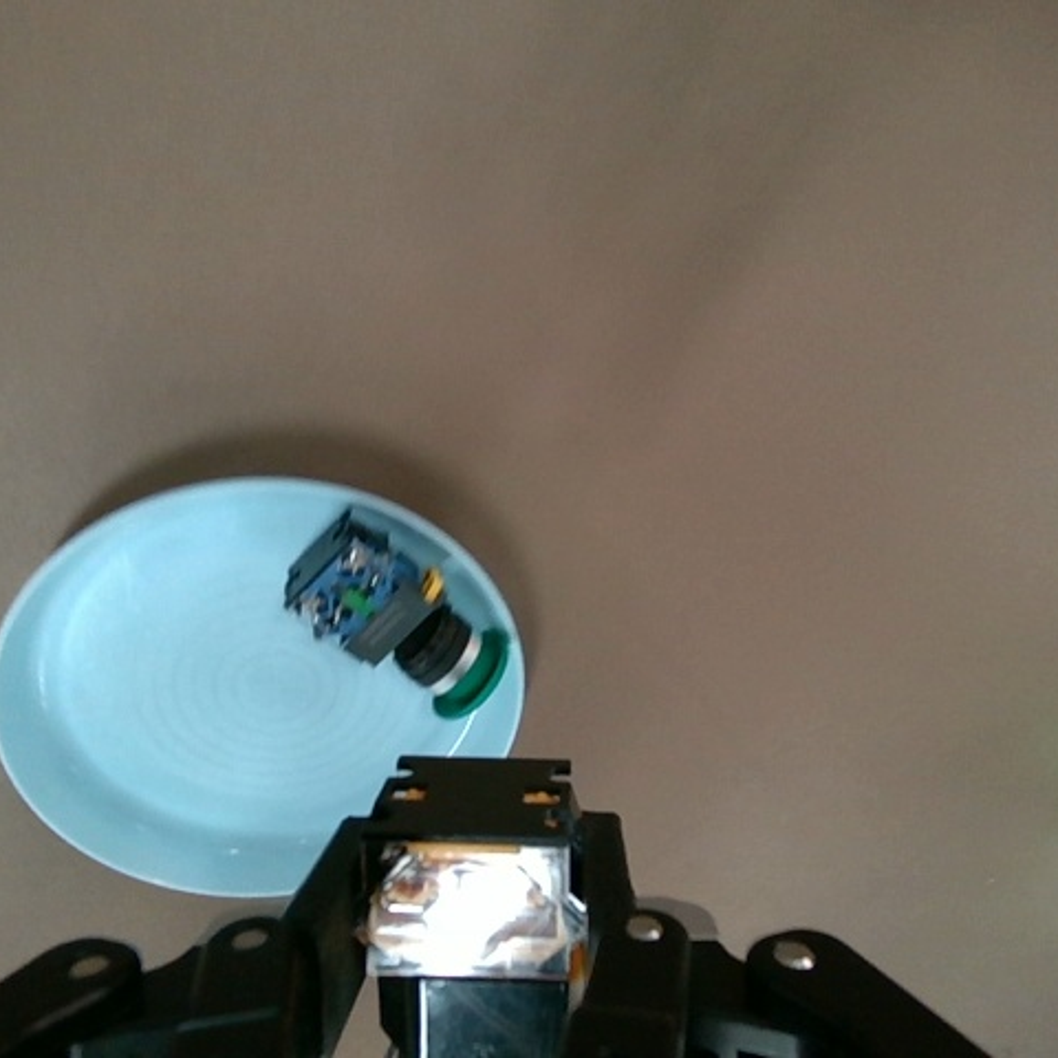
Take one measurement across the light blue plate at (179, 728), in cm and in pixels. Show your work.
Actual span ~ 18.2 cm
Opposite edges: (34, 810), (452, 540)
Apparent span = sqrt((452 - 34)**2 + (810 - 540)**2) = 498 px
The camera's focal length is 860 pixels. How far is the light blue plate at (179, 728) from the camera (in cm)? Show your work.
Depth = focal length * actual span / apparent span = 860 * 18.2 / 498 = 31.4 cm
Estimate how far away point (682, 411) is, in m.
0.311
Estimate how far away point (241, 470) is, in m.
0.286
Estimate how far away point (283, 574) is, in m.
0.302
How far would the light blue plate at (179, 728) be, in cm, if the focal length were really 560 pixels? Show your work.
Depth = focal length * actual span / apparent span = 560 * 18.2 / 498 = 20.5 cm
